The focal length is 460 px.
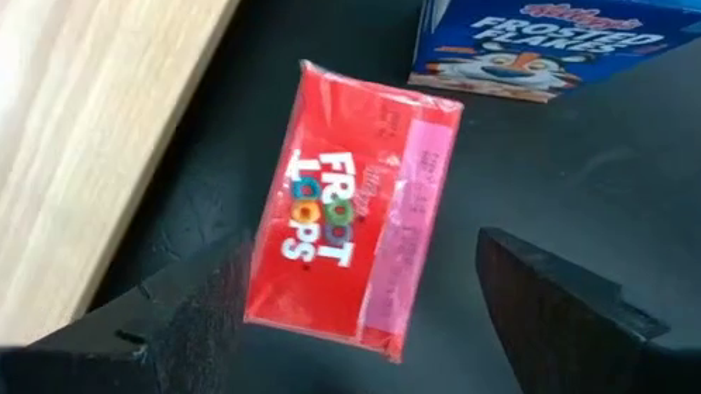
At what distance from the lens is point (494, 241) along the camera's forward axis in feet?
0.324

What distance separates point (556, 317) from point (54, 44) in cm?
21.6

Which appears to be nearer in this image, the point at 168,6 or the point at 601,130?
the point at 168,6

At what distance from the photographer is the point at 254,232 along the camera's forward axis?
9.18 inches

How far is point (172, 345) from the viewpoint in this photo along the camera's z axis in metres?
0.064

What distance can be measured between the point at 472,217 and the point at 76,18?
0.681 feet

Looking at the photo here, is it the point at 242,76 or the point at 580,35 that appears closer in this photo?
the point at 580,35

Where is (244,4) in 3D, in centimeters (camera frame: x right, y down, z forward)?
(-5.6, -10.1, 23.3)

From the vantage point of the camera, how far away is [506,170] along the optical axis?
0.238m

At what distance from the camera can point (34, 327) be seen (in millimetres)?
195

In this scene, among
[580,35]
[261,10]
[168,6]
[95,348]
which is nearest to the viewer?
[95,348]

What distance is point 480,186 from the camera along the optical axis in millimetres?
238

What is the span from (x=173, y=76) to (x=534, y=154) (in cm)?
18.0

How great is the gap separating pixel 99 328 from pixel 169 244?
184 mm

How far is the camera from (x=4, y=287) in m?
0.194

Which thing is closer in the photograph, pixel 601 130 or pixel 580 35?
pixel 580 35

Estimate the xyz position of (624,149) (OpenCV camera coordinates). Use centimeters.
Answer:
(14.1, -2.5, 24.0)

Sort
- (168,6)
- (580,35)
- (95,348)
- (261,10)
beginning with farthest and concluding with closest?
(261,10) > (168,6) > (580,35) > (95,348)

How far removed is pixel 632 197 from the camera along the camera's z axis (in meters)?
0.240

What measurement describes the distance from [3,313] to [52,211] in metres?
0.049

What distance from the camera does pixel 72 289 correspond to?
0.640 feet

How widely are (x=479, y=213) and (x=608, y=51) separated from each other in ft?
0.350

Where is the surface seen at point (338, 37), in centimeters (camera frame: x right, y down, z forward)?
(-0.6, -8.3, 23.4)
